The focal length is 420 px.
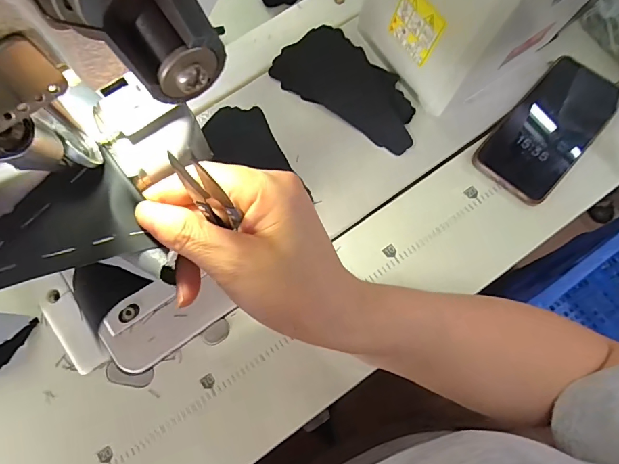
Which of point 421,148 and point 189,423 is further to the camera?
point 421,148

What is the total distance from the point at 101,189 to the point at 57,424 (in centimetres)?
25.4

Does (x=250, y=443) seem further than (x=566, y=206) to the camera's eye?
No

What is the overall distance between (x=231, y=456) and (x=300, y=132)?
0.975 feet

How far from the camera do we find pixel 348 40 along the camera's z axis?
16.75 inches

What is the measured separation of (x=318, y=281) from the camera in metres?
0.202

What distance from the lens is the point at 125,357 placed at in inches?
14.13

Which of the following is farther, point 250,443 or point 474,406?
point 250,443

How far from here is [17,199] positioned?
19.9 cm

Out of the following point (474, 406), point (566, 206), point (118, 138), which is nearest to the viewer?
point (118, 138)

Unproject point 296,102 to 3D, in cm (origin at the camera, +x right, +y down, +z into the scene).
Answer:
(-1.3, -13.0, 41.7)

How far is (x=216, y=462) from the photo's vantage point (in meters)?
0.340

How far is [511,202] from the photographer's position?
1.313 feet

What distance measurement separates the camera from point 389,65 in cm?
42.8

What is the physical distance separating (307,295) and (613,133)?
38.3cm

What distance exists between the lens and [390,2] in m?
0.368

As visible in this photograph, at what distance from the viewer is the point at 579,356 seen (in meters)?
0.288

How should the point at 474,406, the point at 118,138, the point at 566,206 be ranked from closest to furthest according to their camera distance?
1. the point at 118,138
2. the point at 474,406
3. the point at 566,206

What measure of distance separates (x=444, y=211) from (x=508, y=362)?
0.163 metres

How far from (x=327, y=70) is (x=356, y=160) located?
0.097 meters

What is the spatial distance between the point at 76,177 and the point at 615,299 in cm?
97.4

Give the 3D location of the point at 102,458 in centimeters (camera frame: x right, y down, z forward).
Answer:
(-17.0, 18.6, 33.4)

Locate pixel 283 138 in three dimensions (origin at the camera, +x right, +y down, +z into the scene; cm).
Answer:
(-2.6, -9.2, 40.9)
